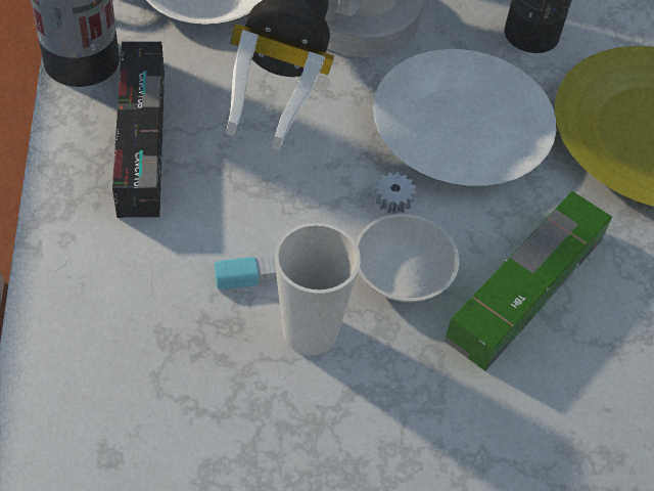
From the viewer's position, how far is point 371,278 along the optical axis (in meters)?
0.96

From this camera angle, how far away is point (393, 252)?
38.62 inches

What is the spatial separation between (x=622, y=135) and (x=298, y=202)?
13.24 inches

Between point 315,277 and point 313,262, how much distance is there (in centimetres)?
2.0

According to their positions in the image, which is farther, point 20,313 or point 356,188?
point 356,188

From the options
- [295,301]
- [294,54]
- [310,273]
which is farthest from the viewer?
[294,54]

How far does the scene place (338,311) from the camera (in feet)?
2.83

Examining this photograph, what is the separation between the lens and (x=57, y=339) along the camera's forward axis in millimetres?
911

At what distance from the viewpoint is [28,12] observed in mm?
2168

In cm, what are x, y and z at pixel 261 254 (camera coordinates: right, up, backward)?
(-5.9, -0.8, -97.5)

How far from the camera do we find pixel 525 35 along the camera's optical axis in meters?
1.13

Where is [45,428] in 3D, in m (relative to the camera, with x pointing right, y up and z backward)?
(-0.224, -0.145, -0.863)

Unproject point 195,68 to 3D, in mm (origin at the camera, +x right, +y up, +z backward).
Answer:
(-134, 181, -1106)

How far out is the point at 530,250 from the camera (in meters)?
0.95

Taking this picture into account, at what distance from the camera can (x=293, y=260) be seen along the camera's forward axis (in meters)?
0.88

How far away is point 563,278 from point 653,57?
1.033ft

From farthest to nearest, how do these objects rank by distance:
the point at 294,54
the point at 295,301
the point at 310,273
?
the point at 294,54, the point at 310,273, the point at 295,301

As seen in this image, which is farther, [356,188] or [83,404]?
[356,188]

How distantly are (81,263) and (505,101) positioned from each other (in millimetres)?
450

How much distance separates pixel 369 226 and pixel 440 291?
0.09 m

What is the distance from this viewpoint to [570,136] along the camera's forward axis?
106.2 cm

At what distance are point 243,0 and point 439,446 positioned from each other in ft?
1.78
